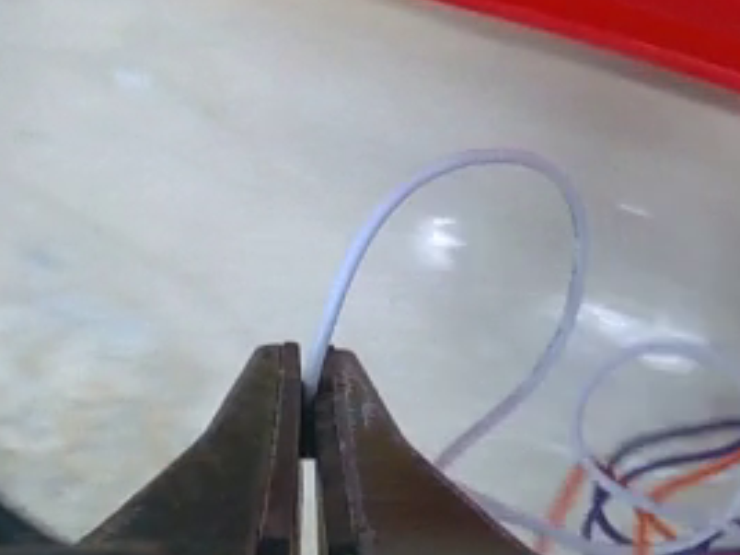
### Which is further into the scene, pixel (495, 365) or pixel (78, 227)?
pixel (78, 227)

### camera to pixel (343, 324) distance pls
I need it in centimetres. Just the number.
27.2

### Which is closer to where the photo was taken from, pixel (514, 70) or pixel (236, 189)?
pixel (514, 70)

